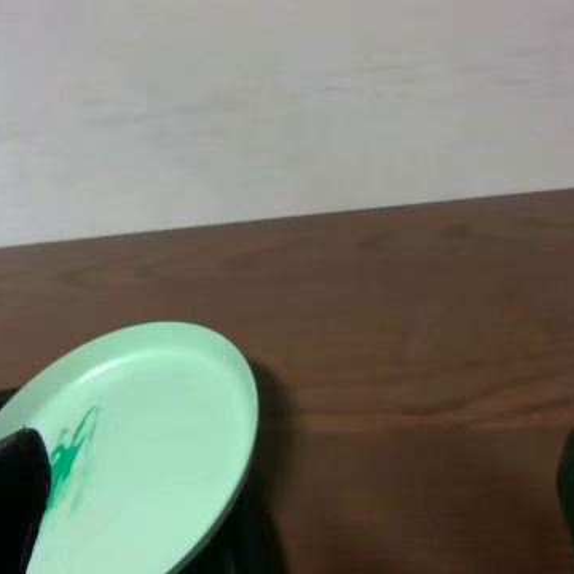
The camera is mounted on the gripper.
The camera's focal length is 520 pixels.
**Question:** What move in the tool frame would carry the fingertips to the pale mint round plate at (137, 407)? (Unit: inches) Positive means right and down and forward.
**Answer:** [-3.8, 5.0, 7.2]

